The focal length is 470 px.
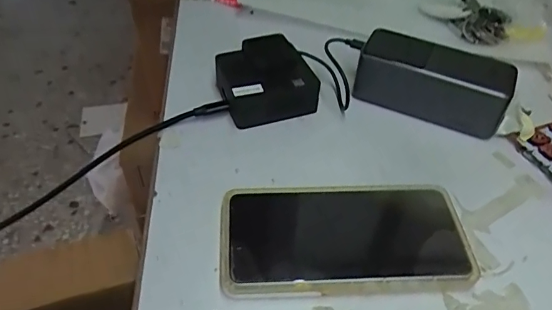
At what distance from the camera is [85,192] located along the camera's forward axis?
1337 mm

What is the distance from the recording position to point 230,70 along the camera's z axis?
44.1 centimetres

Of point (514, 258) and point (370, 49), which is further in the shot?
point (370, 49)

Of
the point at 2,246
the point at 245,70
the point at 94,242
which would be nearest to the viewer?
the point at 245,70

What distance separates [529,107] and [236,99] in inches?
10.57

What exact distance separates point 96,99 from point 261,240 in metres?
1.516

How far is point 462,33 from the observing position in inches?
20.64

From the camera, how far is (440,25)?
1.780ft

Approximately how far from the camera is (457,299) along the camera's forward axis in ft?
1.005

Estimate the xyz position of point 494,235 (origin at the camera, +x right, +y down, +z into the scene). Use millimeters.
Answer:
(161, 60, 348)

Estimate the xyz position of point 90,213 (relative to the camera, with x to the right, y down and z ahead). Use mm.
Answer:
(-513, 162, 1299)

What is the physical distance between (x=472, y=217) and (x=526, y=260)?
1.82 inches

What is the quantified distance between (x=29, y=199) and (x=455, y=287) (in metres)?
1.362

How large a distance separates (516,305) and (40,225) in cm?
126.0

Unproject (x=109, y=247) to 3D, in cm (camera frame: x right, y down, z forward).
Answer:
(-38.0, 21.2, 107.3)

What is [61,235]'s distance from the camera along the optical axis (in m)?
1.218

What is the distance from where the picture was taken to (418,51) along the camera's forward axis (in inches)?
16.80

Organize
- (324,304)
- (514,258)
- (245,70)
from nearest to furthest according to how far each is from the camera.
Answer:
(324,304) < (514,258) < (245,70)

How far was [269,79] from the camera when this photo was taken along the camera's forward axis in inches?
16.02

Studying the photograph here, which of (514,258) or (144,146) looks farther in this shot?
(144,146)

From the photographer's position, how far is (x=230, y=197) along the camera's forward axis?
34.1cm

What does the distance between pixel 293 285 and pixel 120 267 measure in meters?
0.903

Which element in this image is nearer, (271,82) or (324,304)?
(324,304)
